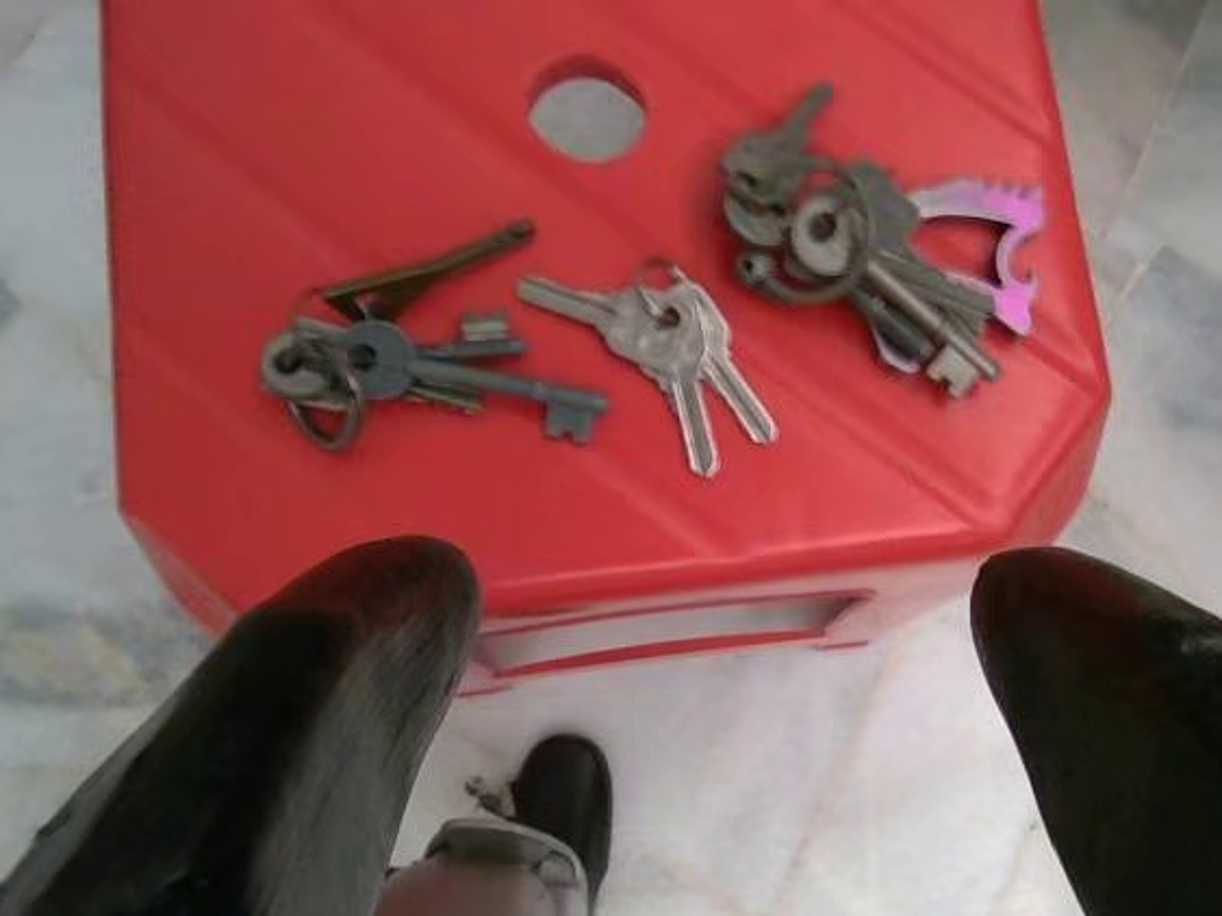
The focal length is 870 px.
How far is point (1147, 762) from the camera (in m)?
0.069
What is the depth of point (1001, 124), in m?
0.245
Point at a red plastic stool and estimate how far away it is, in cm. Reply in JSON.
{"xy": [242, 153], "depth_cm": 24.4}
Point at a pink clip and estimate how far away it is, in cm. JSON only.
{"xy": [1019, 211], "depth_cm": 23.7}
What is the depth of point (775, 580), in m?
0.229
